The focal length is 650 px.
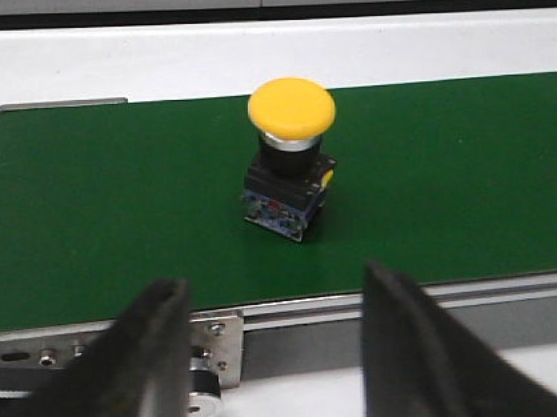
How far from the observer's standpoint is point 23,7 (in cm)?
54.1

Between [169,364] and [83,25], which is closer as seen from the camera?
[169,364]

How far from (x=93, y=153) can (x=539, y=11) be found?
44.2 cm

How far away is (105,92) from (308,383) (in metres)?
0.274

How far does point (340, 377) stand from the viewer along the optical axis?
0.354 m

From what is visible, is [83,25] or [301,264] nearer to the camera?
[301,264]

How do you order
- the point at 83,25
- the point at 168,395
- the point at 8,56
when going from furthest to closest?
the point at 83,25 > the point at 8,56 > the point at 168,395

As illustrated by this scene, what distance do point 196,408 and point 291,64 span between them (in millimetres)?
309

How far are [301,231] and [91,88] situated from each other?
0.857 ft

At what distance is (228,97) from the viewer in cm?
39.4

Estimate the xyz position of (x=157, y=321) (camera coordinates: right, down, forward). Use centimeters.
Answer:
(-1.9, 1.7, 10.2)

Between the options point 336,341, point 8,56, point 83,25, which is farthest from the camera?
point 83,25

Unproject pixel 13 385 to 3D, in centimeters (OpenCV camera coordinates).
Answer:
(-10.9, 7.2, 27.5)

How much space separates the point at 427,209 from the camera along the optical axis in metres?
0.342

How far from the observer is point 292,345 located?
0.354 meters

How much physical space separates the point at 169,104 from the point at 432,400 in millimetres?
324

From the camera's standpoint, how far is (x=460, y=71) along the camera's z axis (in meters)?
0.532

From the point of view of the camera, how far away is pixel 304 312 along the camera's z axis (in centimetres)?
30.5

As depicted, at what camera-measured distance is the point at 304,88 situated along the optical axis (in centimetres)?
28.4

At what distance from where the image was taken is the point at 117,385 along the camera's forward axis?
8.3 cm

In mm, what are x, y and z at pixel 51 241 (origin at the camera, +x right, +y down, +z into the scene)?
(-110, 16, 319)

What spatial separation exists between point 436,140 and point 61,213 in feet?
0.689

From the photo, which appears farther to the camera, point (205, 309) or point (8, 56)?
point (8, 56)
